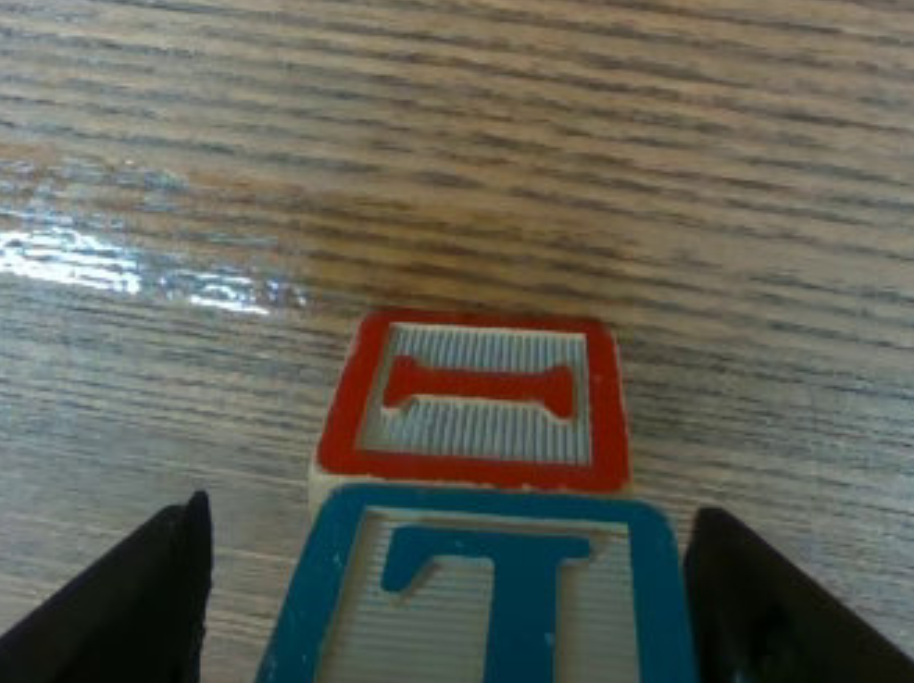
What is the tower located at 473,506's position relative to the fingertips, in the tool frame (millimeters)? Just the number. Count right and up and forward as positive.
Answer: 3, 17, -12
